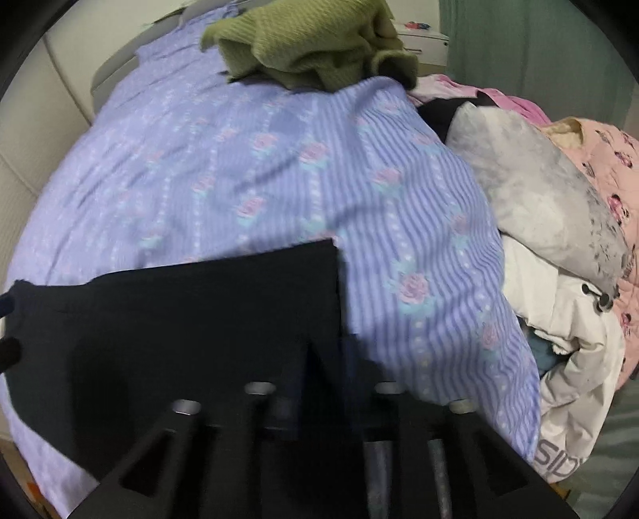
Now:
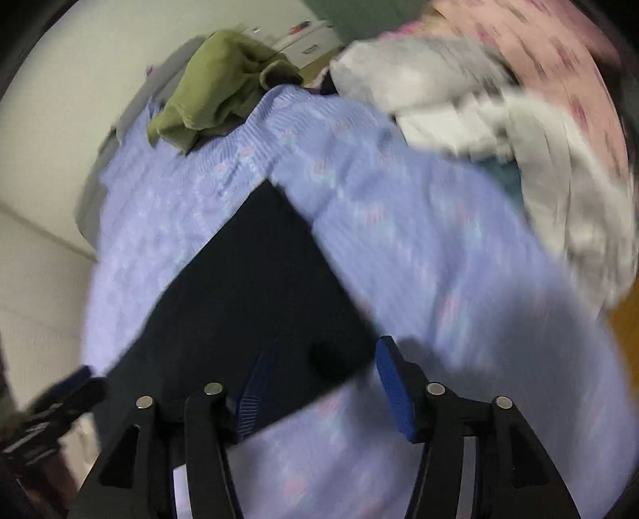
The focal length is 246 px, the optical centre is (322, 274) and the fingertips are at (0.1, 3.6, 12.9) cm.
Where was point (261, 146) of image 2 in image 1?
[342, 162]
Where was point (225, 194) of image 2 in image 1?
[251, 192]
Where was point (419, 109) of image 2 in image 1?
[529, 247]
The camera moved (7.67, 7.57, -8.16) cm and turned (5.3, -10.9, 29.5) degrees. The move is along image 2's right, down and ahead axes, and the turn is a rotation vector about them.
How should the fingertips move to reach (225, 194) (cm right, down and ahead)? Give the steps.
Same point in image 1: (251, 192)
Lens distortion: too large to triangulate
Depth by eye ≈ 25.4 cm
Right of the camera ≈ -11.1 cm
Down from the camera ≈ -9.2 cm
From the fingertips = (right, down, depth) - fingertips = (-11.1, -9.2, 25.4) - (0.1, 3.6, 12.9) = (-11.2, -12.8, 12.5) cm
Would the fingertips close on that exact spot? no
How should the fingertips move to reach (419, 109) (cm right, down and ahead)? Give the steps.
Same point in image 1: (529, 247)
Lens distortion: too large to triangulate
Depth by eye ≈ 21.4 cm
Right of the camera ≈ 10.9 cm
Down from the camera ≈ -18.5 cm
From the fingertips = (right, down, depth) - fingertips = (10.9, -18.5, 21.4) - (0.1, 3.6, 12.9) = (10.8, -22.1, 8.5) cm
Would the fingertips close on that exact spot? no
